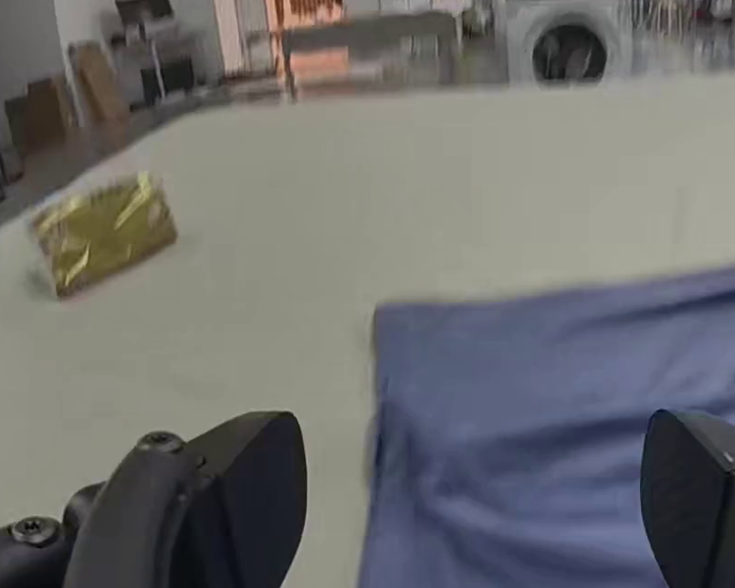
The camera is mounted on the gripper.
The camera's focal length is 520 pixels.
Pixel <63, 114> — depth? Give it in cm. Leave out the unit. 461.0
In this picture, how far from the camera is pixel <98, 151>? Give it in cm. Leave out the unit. 392.9
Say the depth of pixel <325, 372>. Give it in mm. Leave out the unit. 370
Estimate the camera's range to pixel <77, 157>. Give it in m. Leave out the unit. 3.867
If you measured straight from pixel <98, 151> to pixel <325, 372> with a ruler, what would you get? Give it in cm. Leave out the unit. 437.5
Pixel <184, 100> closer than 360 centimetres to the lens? No
